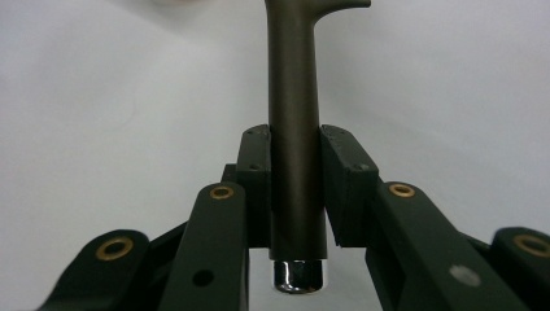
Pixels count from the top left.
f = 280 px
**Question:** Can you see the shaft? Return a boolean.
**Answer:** true

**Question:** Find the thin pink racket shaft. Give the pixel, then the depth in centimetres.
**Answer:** thin pink racket shaft not found

